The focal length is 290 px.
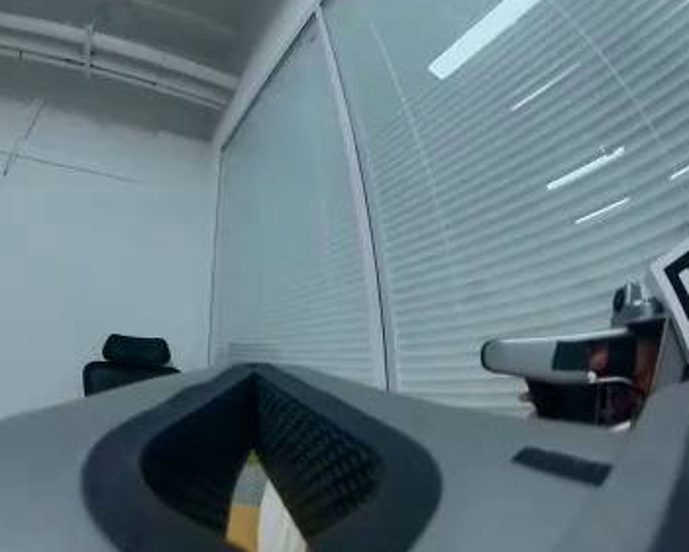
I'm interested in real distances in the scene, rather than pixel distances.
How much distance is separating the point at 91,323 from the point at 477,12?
1.860m

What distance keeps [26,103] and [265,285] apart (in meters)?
1.981

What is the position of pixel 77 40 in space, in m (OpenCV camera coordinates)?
(-1.326, -1.241, 0.808)

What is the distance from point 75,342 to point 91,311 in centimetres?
18.1

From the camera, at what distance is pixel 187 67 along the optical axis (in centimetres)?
127.9

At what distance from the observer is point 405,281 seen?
24.27 inches

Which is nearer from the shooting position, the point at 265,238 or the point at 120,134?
the point at 265,238

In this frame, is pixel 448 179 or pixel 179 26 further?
pixel 179 26

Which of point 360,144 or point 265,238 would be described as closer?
point 360,144

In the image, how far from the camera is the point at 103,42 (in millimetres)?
900

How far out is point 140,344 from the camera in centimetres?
121.1

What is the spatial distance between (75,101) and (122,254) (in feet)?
3.871

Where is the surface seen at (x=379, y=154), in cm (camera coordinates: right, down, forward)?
(9.4, -28.4, 68.2)

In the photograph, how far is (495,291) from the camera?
492mm

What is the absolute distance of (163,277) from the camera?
1445mm

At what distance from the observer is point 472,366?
508 mm

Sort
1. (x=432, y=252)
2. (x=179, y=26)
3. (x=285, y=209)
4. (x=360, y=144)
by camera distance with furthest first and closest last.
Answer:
(x=179, y=26) > (x=285, y=209) > (x=360, y=144) > (x=432, y=252)

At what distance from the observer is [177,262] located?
1520 millimetres

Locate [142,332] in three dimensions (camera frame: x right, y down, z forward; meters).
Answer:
(-1.025, 0.341, 1.307)

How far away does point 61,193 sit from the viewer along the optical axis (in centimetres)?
108.6

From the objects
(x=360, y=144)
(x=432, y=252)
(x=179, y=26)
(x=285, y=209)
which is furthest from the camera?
(x=179, y=26)

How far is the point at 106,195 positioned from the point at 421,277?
66.78 inches

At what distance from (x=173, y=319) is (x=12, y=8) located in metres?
2.740
